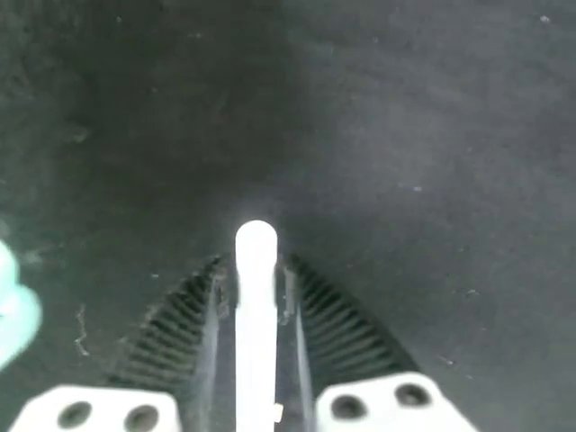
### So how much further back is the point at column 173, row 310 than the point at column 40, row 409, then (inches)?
roughly 1.2 in

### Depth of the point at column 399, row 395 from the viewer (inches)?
roughly 3.1 in

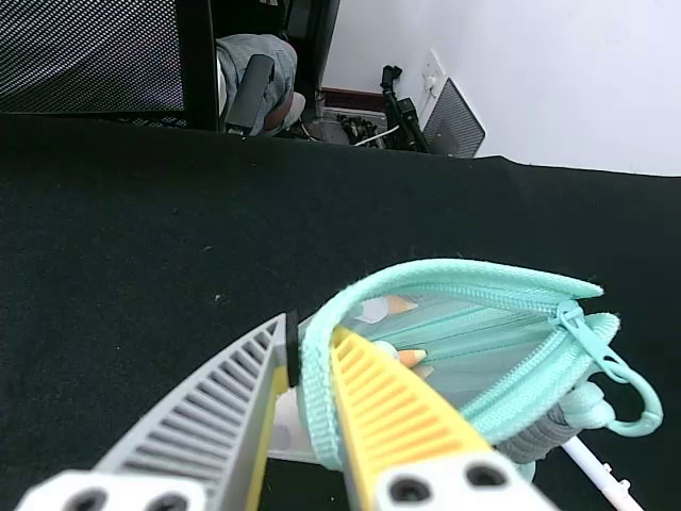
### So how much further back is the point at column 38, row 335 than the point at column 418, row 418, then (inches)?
roughly 7.9 in

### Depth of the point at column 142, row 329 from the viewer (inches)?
roughly 12.1 in

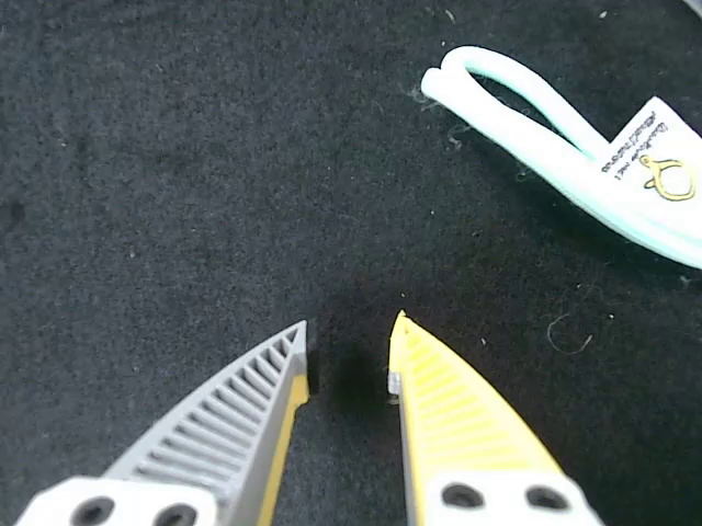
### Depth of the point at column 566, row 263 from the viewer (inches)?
roughly 5.8 in

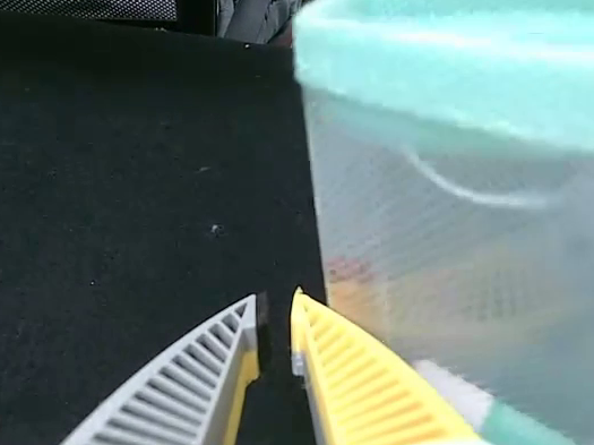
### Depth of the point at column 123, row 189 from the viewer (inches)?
roughly 12.7 in

